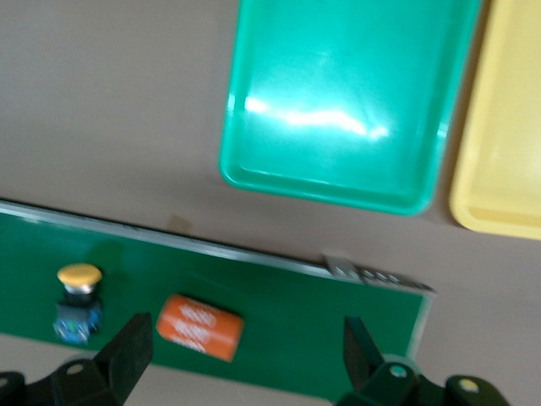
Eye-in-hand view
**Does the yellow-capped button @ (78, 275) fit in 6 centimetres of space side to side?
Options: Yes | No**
Yes

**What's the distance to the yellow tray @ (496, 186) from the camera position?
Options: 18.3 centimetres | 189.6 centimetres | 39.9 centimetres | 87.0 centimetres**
39.9 centimetres

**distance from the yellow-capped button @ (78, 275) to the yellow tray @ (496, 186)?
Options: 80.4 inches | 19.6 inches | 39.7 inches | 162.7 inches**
19.6 inches

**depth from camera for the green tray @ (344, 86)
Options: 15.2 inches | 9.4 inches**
15.2 inches

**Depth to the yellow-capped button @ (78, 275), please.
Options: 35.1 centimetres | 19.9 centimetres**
35.1 centimetres

